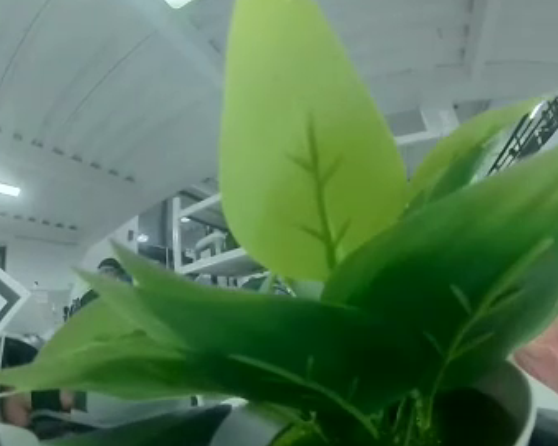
I want to know how far the spot at pixel (158, 175) is from the camera. Give it in cm. Number only.
318
Find the distance between the spot at pixel (208, 267) and the camera. Give it in cm. Number only.
183
Given the spot at pixel (479, 89) and the spot at pixel (185, 94), return the one closer to the camera.
spot at pixel (479, 89)
Need to know if the spot at pixel (214, 137) is further from the camera than the spot at pixel (246, 262).
Yes
depth of the spot at pixel (173, 155)
Give it in cm. Number only.
295
